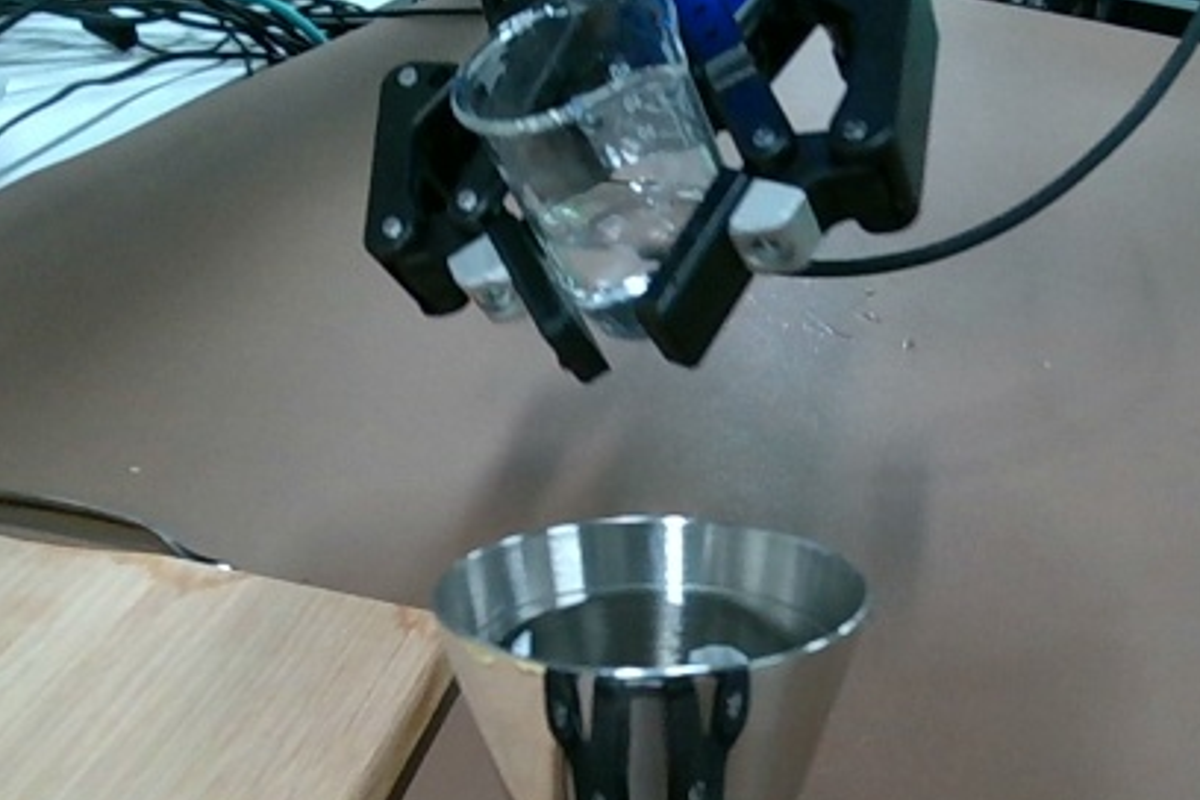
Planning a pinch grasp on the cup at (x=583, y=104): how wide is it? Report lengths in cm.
4.2

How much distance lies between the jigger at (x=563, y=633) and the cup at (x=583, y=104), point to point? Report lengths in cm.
12.7

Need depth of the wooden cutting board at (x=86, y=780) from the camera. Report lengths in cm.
23.1

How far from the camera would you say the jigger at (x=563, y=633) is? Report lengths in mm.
138

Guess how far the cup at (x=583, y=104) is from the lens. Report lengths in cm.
21.9

